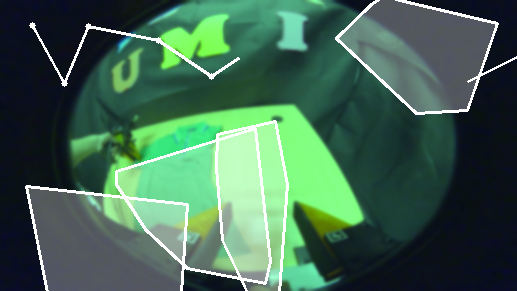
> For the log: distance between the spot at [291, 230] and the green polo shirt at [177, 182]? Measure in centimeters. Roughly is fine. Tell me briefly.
About 35 centimetres apart.
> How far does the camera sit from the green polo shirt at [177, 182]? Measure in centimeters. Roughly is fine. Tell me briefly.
About 33 centimetres.
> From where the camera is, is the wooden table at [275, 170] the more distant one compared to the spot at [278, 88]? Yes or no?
No.
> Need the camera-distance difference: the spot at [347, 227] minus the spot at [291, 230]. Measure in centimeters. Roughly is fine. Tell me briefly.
Depth difference is -18 centimetres.
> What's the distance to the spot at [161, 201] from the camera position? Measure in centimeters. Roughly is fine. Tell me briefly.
Maybe 27 centimetres.
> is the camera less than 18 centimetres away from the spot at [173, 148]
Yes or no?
No.
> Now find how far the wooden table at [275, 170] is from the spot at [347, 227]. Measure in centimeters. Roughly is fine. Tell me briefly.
Somewhere around 31 centimetres.
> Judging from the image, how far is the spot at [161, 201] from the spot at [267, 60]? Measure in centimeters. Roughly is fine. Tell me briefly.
Just about 73 centimetres.
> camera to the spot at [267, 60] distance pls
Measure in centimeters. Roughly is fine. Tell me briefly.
The camera is 46 centimetres from the spot at [267, 60].
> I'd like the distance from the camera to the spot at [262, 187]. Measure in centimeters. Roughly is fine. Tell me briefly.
Its depth is about 33 centimetres.
